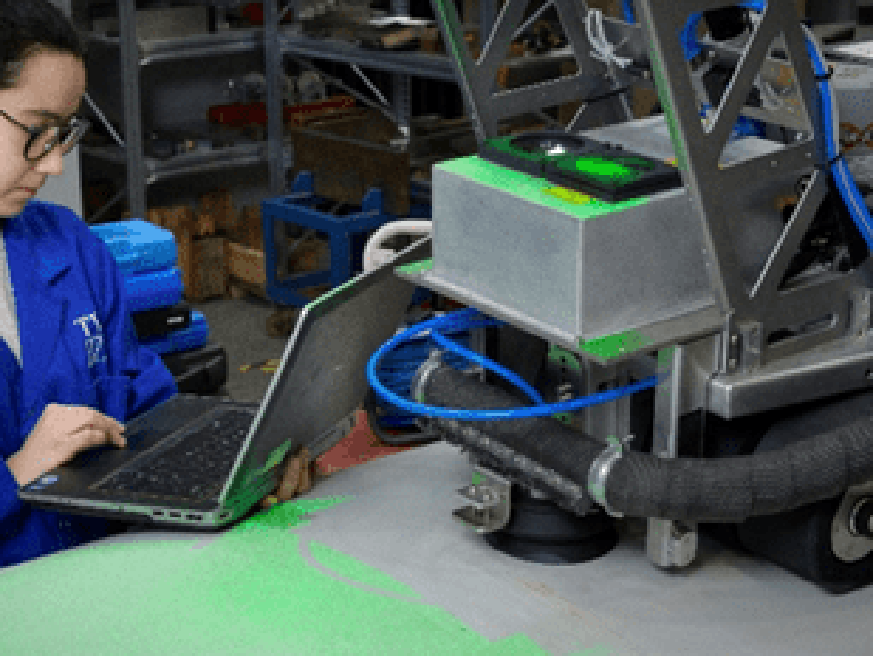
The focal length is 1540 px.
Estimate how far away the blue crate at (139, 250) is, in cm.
283.6
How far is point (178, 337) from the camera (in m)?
2.986
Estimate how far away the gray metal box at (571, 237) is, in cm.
160.2
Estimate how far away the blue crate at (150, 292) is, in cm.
285.0
